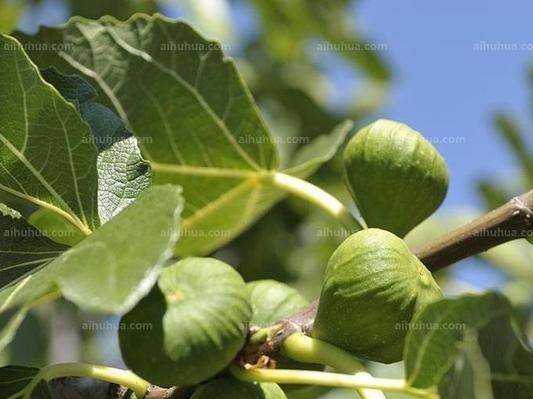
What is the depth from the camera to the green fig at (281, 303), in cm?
98.2
